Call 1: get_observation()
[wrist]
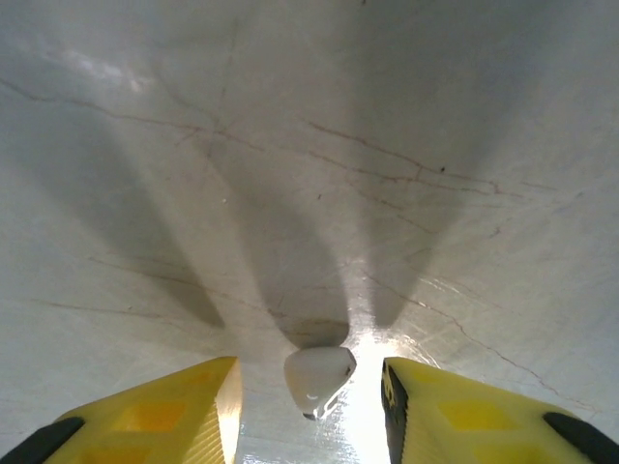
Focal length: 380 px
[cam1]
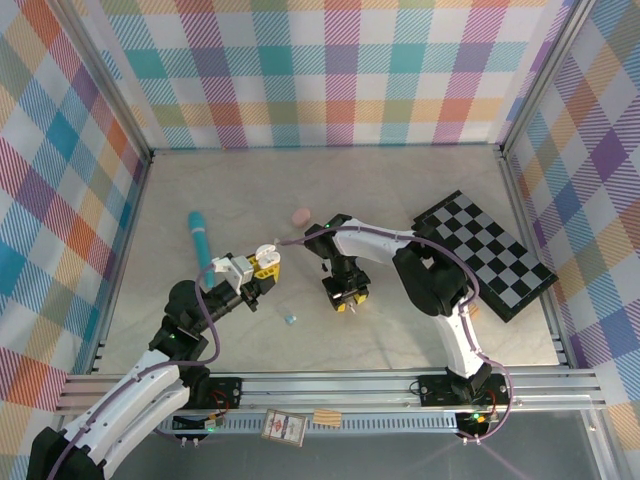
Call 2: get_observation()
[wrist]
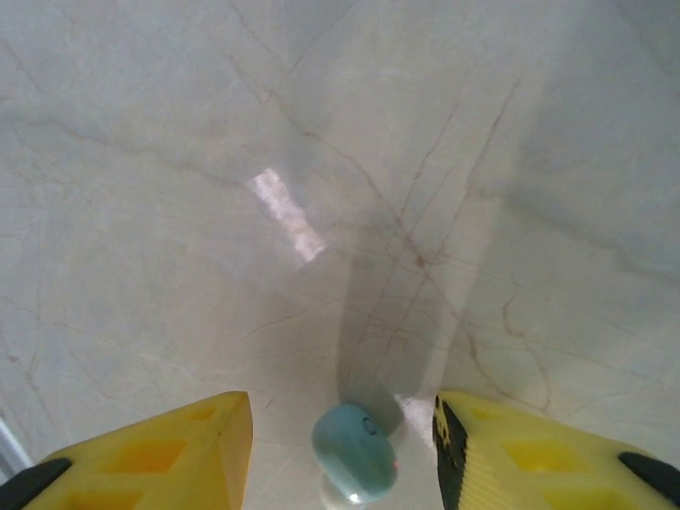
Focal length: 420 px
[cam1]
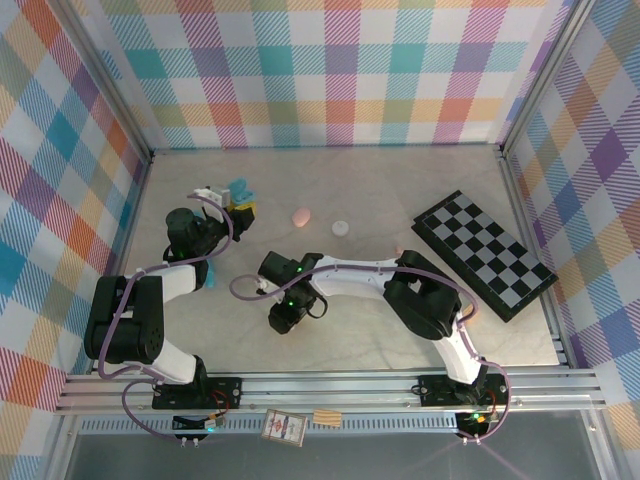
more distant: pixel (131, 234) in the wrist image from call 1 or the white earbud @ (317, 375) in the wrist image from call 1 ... the white earbud @ (317, 375) in the wrist image from call 1
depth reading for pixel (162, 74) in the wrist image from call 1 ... 4.6 cm
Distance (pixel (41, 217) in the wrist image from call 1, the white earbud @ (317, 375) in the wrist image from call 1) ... 6.3 cm
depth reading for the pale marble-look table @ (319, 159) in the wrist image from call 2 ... 8.7 cm
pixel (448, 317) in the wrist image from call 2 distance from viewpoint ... 8.7 cm
